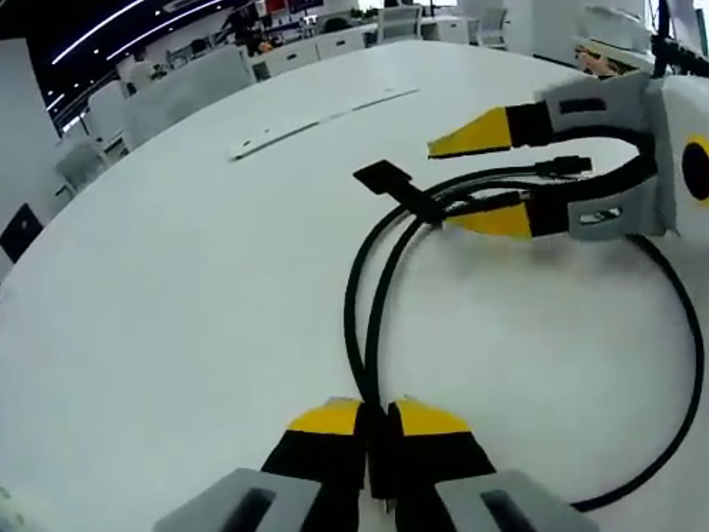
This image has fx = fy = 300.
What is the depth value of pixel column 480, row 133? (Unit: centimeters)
Roughly 14.4 centimeters
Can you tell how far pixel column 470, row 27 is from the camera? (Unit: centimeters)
Roughly 210.4 centimeters
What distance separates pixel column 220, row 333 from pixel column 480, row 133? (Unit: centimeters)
Roughly 19.1 centimeters
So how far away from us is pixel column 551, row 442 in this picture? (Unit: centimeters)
Roughly 9.1 centimeters
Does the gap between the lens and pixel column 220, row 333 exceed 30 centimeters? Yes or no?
No
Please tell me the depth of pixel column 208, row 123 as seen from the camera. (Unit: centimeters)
Roughly 55.0 centimeters
